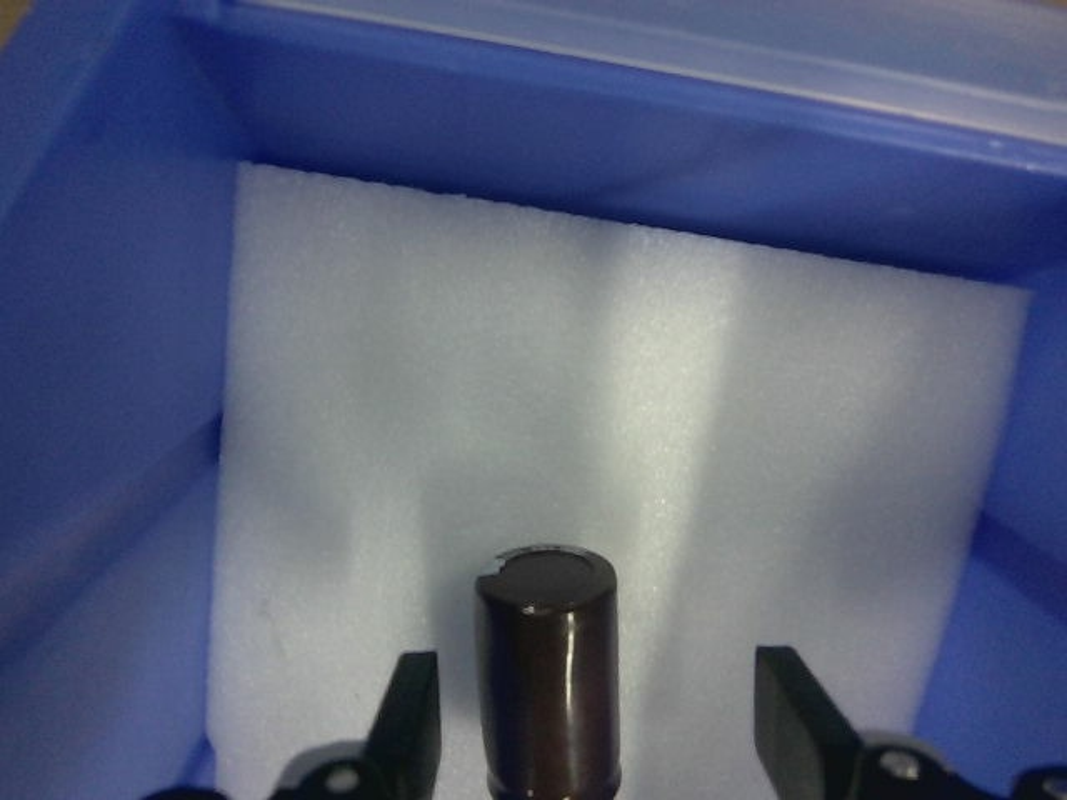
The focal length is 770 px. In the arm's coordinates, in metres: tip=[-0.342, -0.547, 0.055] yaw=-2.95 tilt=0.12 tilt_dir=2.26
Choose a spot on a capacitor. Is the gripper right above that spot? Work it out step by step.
Capacitor: pixel (546, 617)
Where the gripper would land: (594, 678)
Gap right in the image ≈ -0.010 m
Gap up in the image ≈ 0.015 m
Image right, in the arm's axes = (cos(yaw), sin(yaw)) = (cos(-2.95), sin(-2.95)) = (-0.982, -0.190)
Image up, in the arm's axes = (-sin(yaw), cos(yaw)) = (0.190, -0.982)
Move = gap right · image right + gap up · image up = -0.010 · (-0.982, -0.190) + 0.015 · (0.190, -0.982) = (0.013, -0.013) m
Goal = tip + move = (-0.342, -0.547) + (0.013, -0.013) = (-0.329, -0.560) m
Distance to move = √(0.013² + (-0.013)²) = 0.018 m
Lined up (within 0.02 m)? 0.018 < 0.02, so yes
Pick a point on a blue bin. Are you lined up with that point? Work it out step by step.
Blue bin: pixel (135, 104)
Where the gripper would land: (594, 678)
Gap right in the image ≈ -0.073 m
Gap up in the image ≈ 0.111 m
Image right, in the arm's axes = (cos(yaw), sin(yaw)) = (cos(-2.95), sin(-2.95)) = (-0.982, -0.190)
Image up, in the arm's axes = (-sin(yaw), cos(yaw)) = (0.190, -0.982)
Move = gap right · image right + gap up · image up = -0.073 · (-0.982, -0.190) + 0.111 · (0.190, -0.982) = (0.093, -0.095) m
Goal = tip + move = (-0.342, -0.547) + (0.093, -0.095) = (-0.249, -0.642) m
Distance to move = √(0.093² + (-0.095)²) = 0.133 m
Lined up (within 0.02 m)? 0.133 ≥ 0.02, so no
